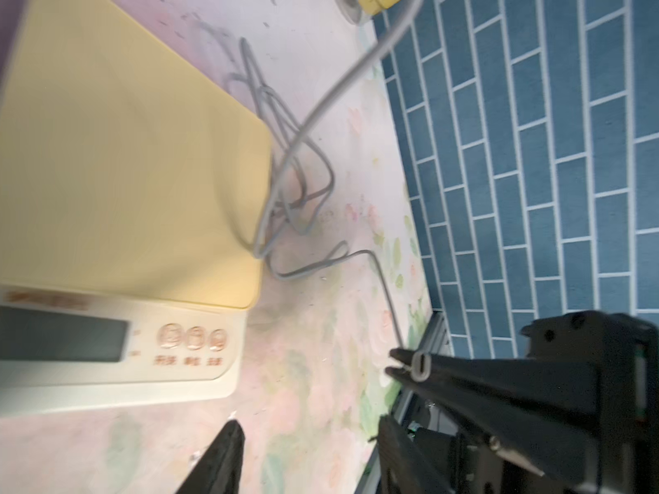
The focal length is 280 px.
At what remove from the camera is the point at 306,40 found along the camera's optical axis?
31.5cm

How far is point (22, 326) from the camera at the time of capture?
9.7 cm

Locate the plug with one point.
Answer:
[421, 367]

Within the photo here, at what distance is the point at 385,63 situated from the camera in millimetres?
544

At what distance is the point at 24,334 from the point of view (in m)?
0.10

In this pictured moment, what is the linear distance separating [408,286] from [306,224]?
0.954 ft

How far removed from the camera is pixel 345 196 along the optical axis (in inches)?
13.68

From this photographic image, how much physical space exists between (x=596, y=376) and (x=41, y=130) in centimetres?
24.5

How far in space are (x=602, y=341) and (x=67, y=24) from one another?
0.864 ft

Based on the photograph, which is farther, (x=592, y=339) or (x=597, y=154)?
(x=597, y=154)

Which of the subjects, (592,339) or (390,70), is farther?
(390,70)

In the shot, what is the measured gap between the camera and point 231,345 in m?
0.17

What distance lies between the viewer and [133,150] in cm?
13.6

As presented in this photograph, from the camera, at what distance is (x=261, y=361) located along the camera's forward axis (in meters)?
0.21

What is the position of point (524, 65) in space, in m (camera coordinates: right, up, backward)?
(0.289, 0.254, -0.456)

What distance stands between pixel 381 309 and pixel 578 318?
27.0cm

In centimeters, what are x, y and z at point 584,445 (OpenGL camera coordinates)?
(9.6, -7.0, -10.8)

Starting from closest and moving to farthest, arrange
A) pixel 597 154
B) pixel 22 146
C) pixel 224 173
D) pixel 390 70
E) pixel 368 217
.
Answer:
1. pixel 22 146
2. pixel 224 173
3. pixel 368 217
4. pixel 597 154
5. pixel 390 70
